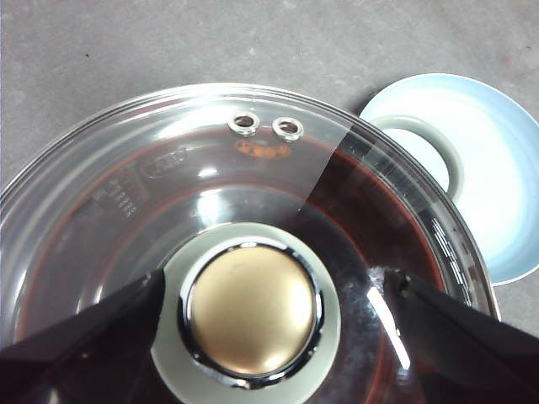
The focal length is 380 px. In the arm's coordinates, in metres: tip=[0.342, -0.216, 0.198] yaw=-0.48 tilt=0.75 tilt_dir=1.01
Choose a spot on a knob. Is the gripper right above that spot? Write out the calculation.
Knob: pixel (253, 310)
Where the gripper would land: (275, 279)
Offset right in the picture ≈ -0.007 m
Offset up in the picture ≈ -0.012 m
Picture right, in the arm's axes = (cos(yaw), sin(yaw)) = (cos(-0.48), sin(-0.48)) = (0.887, -0.462)
Picture up, in the arm's axes = (-sin(yaw), cos(yaw)) = (0.462, 0.887)
Move = offset right * picture right + offset up * picture up = -0.007 * (0.887, -0.462) + (-0.012) * (0.462, 0.887) = (-0.012, -0.007) m
New position = tip + move = (0.342, -0.216) + (-0.012, -0.007) = (0.330, -0.223) m
Distance to move = sqrt((-0.012)^2 + (-0.007)^2) = 0.014 m
Lined up (within 0.02 m)? 0.014 < 0.02, so yes
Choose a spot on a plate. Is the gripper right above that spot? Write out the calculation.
Plate: pixel (471, 168)
Where the gripper would land: (275, 279)
Offset right in the picture ≈ 0.198 m
Offset up in the picture ≈ 0.143 m
Picture right, in the arm's axes = (cos(yaw), sin(yaw)) = (cos(-0.48), sin(-0.48)) = (0.887, -0.462)
Picture up, in the arm's axes = (-sin(yaw), cos(yaw)) = (0.462, 0.887)
Move = offset right * picture right + offset up * picture up = 0.198 * (0.887, -0.462) + 0.143 * (0.462, 0.887) = (0.242, 0.035) m
New position = tip + move = (0.342, -0.216) + (0.242, 0.035) = (0.584, -0.181) m
Distance to move = sqrt(0.242^2 + 0.035^2) = 0.245 m
Lined up (within 0.02 m)? 0.245 >= 0.02, so no
